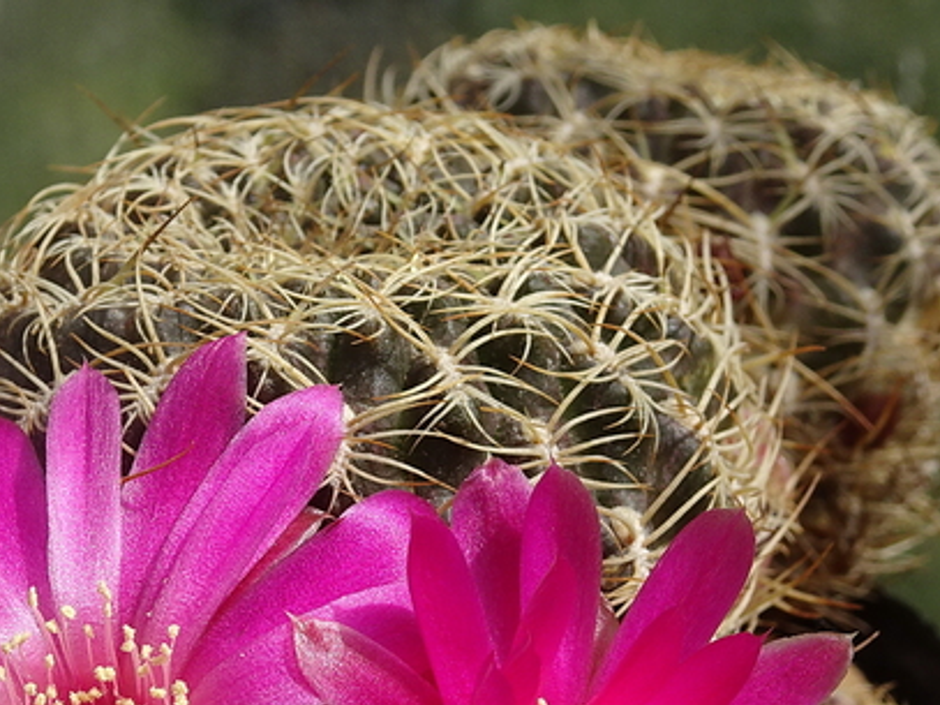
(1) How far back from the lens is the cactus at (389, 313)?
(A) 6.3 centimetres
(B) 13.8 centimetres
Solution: (B) 13.8 centimetres
